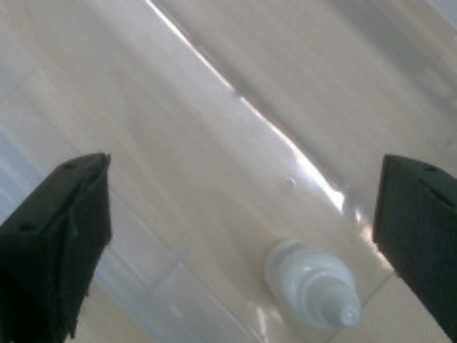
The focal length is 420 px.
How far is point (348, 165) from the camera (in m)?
0.225
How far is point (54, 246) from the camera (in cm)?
7.0
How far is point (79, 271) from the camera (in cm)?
8.1
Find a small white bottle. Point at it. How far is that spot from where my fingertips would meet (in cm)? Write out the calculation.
Where the fingertips would meet: pixel (236, 175), depth ≈ 11.2 cm
Small white bottle: pixel (310, 280), depth ≈ 21.7 cm
Forward = object depth - fingertip depth = 21.7 - 11.2 = 10.5 cm
Right of the fingertips ≈ 4.7 cm
Down from the fingertips ≈ 6.1 cm
Straight-line distance = √(forward² + right² + down²) = √(10.5² + 4.7² + 6.1²) = 13.0 cm
